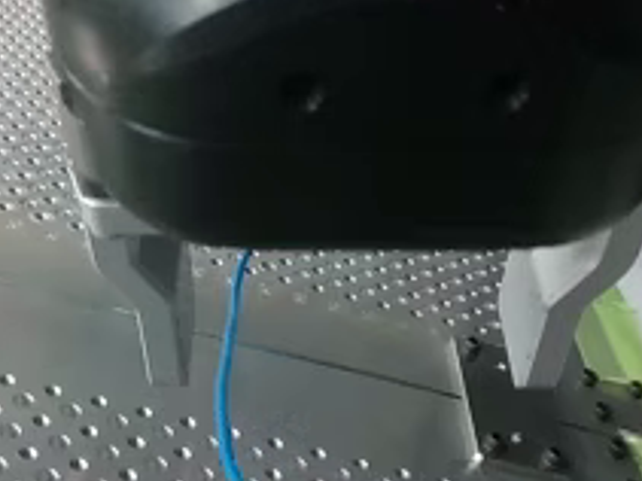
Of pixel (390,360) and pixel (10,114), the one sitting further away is pixel (10,114).
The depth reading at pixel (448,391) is 48.0cm.
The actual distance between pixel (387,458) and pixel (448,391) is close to 7.4cm.
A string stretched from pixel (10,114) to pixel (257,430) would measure 30.9cm.
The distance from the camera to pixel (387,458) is 41.8cm.
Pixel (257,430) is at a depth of 40.8cm.
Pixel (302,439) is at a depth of 41.2cm.
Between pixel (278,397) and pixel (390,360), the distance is 8.0cm.
